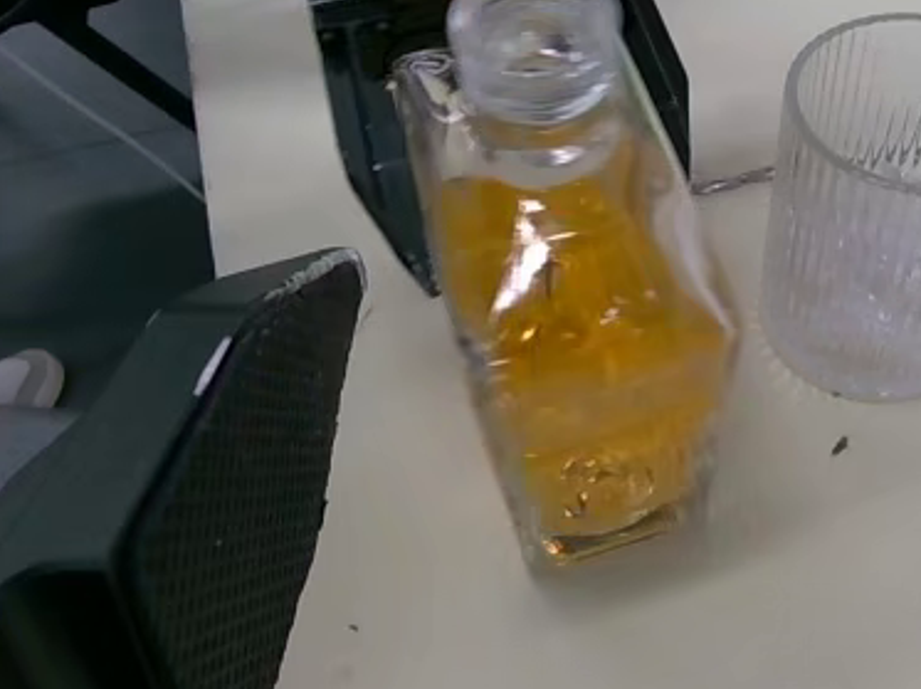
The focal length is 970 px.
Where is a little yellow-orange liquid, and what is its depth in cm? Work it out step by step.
Position in the image: (603, 351)
Edges: (475, 380), (720, 311)
Span in the image = sqrt((720 - 475)^2 + (380 - 311)^2) = 255 px
Physical span: about 5.3 cm
Distance = focal length * physical span / span in the image = 970 * 5.3 / 255 = 20.2 cm
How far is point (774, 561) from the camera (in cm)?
25.7
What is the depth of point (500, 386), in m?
0.20
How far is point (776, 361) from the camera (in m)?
0.30
